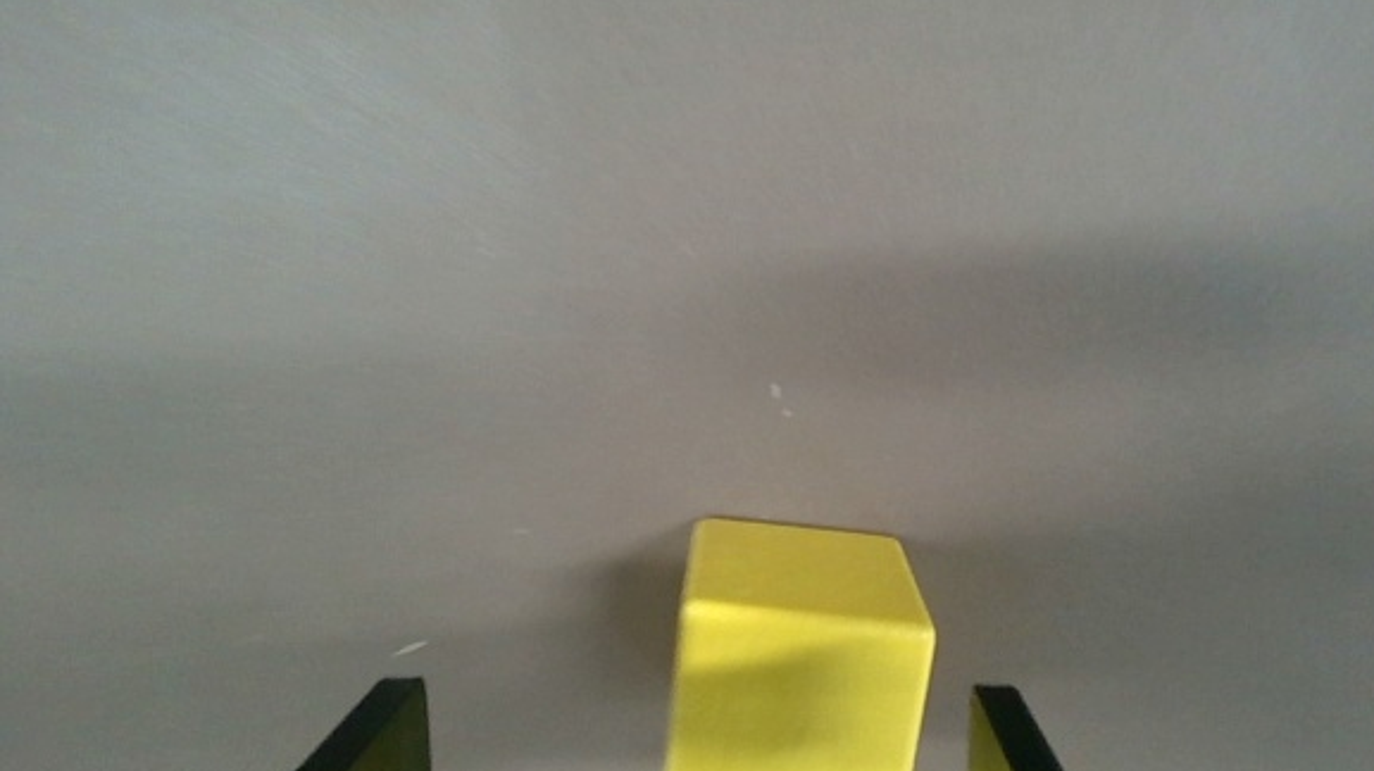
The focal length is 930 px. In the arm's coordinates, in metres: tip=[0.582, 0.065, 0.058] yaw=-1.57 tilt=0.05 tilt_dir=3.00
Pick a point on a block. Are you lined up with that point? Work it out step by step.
Block: at (806, 636)
Going straight down, the gripper lands at: (712, 667)
Offset right in the picture ~ 0.018 m
Offset up in the picture ~ 0.006 m
Picture right, in the arm's axes = (cos(yaw), sin(yaw)) = (cos(-1.57), sin(-1.57)) = (0.001, -1.000)
Picture up, in the arm's axes = (-sin(yaw), cos(yaw)) = (1.000, 0.001)
Move = offset right * picture right + offset up * picture up = 0.018 * (0.001, -1.000) + 0.006 * (1.000, 0.001) = (0.006, -0.018) m
New position = tip + move = (0.582, 0.065) + (0.006, -0.018) = (0.588, 0.047) m
Length of the move = sqrt(0.006**2 + (-0.018)**2) = 0.019 m
Lined up (within 0.02 m)? 0.019 < 0.02, so yes
